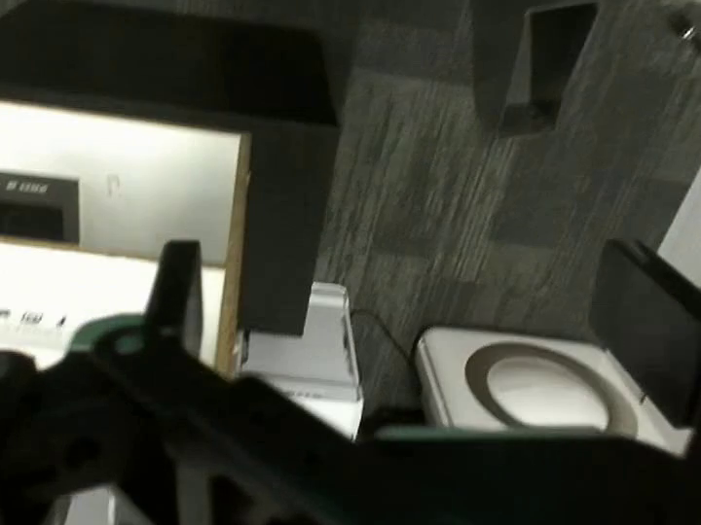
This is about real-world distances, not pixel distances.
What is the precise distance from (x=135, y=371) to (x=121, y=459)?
0.015 metres

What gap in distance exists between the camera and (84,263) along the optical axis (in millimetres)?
567

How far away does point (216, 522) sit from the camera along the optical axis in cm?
9.3

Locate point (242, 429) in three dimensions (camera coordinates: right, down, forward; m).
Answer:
(-0.013, 0.020, 0.087)

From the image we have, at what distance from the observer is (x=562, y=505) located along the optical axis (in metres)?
0.088

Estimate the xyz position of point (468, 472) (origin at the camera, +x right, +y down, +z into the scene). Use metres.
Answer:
(0.015, 0.027, 0.093)

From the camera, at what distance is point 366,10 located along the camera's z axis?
1.210 m

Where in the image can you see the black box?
(23, 210)

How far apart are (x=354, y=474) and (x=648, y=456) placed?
41 mm

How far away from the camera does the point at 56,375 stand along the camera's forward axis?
10.5cm

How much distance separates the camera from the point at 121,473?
0.104 meters

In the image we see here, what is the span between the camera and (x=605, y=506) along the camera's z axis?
3.47 inches

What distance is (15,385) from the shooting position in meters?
0.099
